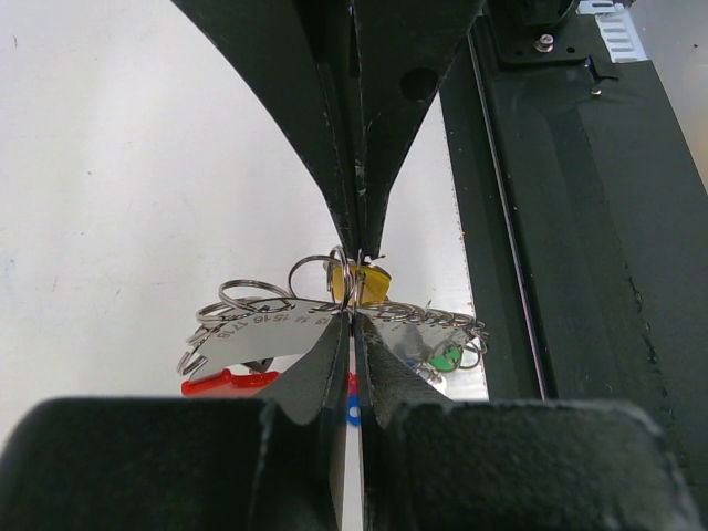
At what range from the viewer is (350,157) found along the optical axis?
0.367ft

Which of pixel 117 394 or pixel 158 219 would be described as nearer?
pixel 117 394

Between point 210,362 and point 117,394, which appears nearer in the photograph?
point 210,362

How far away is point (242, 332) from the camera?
14.8 cm

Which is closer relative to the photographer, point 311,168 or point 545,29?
point 311,168

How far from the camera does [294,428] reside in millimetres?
42

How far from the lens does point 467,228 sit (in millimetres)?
289

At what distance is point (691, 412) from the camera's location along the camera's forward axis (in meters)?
0.24

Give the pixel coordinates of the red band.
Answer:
(227, 383)

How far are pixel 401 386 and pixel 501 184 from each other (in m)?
0.25

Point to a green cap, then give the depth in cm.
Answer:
(445, 356), 23.6 cm

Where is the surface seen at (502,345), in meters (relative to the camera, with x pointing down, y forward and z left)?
(0.044, 0.259, -0.087)

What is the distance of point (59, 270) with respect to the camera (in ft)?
0.92

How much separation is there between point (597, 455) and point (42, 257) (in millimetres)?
338

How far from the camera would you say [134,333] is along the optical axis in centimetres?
26.3

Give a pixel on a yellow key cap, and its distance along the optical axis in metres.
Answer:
[375,285], 0.167 metres

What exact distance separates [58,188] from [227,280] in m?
0.15

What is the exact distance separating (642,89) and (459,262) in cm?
20.2

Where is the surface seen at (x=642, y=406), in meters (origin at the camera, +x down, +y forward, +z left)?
(0.074, 0.238, -0.159)

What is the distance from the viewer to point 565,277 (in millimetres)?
269
